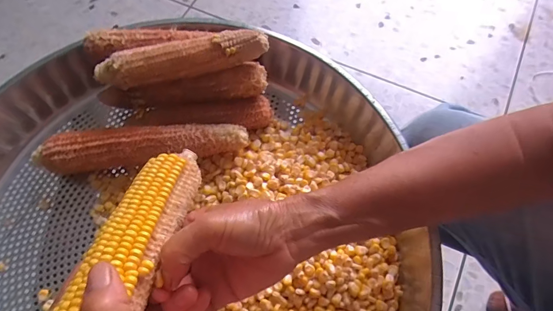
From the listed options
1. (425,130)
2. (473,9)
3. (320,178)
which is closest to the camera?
(425,130)

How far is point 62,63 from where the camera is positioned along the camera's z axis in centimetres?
41.4

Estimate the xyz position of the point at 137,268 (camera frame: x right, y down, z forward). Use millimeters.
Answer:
(-87, 71, 221)

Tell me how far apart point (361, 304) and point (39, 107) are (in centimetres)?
42.5

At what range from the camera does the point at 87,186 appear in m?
0.401

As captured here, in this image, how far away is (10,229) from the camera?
385 mm

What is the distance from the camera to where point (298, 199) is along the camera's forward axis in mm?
266

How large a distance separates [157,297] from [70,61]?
0.318m

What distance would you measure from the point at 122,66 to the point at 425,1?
0.964 meters

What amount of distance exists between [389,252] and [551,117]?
18.3 cm

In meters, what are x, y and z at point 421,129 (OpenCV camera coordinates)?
(0.143, -0.026, 0.346)

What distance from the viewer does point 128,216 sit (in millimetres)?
243

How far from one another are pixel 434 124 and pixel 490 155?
83mm

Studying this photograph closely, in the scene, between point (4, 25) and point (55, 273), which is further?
point (4, 25)

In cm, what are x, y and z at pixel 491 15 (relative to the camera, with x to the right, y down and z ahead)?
(61.3, -39.9, 100.1)

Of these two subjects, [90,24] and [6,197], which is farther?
[90,24]

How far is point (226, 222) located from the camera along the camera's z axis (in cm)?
24.1

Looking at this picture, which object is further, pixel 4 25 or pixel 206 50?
pixel 4 25

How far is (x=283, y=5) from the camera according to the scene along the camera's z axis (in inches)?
41.37

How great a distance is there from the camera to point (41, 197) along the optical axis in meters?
0.400

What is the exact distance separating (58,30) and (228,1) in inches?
19.58

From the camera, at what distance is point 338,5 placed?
103.8cm

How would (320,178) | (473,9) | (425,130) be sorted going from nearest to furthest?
(425,130) → (320,178) → (473,9)
